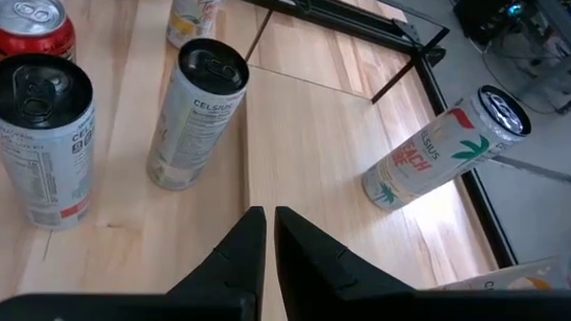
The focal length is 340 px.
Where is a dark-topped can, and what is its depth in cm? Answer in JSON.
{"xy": [479, 128], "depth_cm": 27.7}
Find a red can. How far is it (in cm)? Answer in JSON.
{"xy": [26, 26], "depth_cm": 24.4}
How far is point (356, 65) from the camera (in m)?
0.608
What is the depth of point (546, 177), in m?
2.260
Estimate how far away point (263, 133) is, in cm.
38.2
